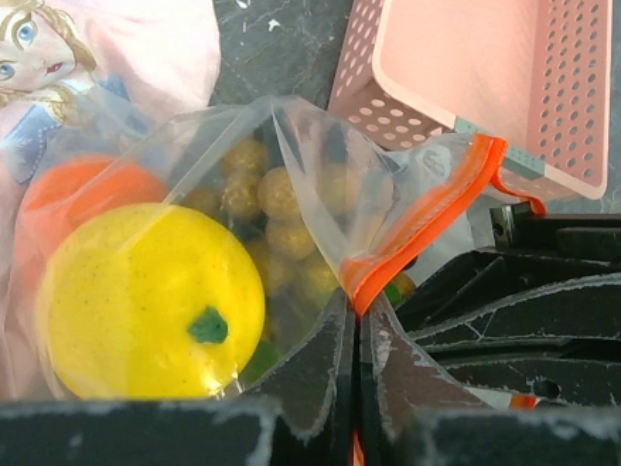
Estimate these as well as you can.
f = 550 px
Point (x=550, y=240) and point (x=610, y=233): which one is nearer to the camera? Point (x=610, y=233)
From the camera, how far is point (x=7, y=234)? A rough figure will do. Write numbers in words. Twenty-seven centimetres
If I'm looking through this camera, how far away is point (x=467, y=349)? A rough figure will do. Write numbers in words. Nineteen centimetres
If I'm looking through this camera, how far away is point (x=205, y=235)? A rough figure will do. Write numbers in words. Twenty-one centimetres
Give me the depth of point (x=195, y=373). A rough figure will do. Write numbers in words. Twenty centimetres
